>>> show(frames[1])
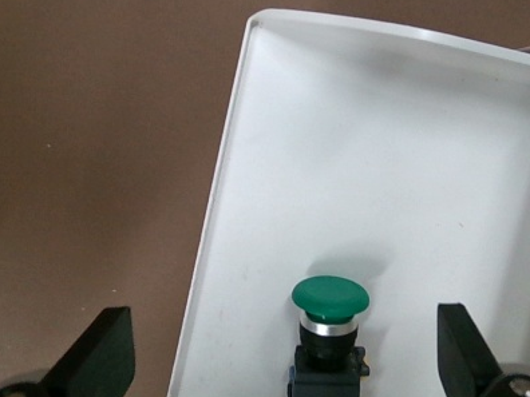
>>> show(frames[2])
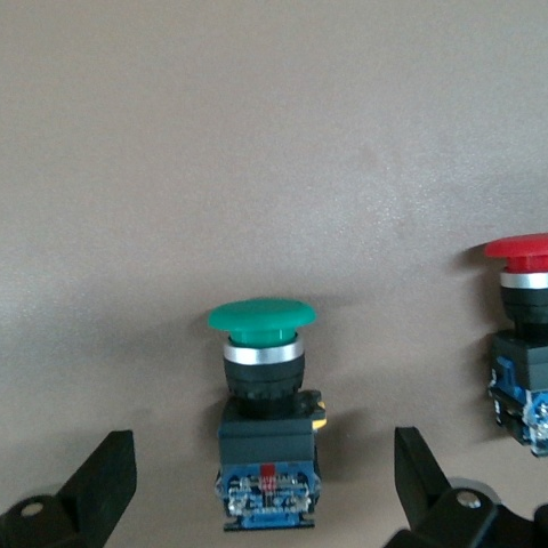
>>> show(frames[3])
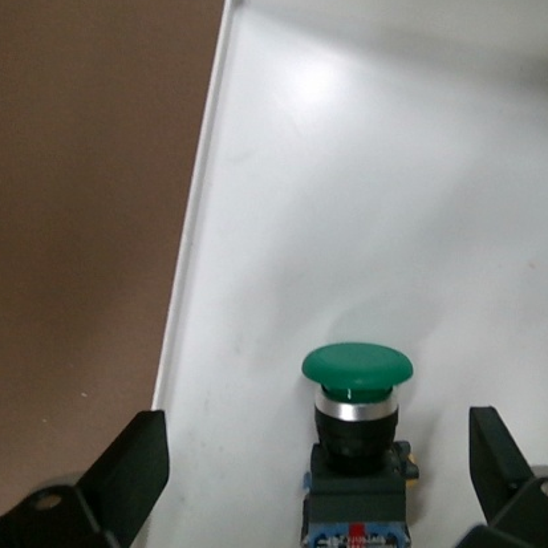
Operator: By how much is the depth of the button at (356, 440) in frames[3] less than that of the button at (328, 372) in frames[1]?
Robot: 81 mm.
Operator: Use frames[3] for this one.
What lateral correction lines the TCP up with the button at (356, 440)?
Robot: 12 mm right.
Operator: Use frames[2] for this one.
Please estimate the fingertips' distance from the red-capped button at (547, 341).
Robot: Roughly 107 mm.
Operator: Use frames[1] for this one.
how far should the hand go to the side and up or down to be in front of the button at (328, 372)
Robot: 16 mm right and 68 mm down.
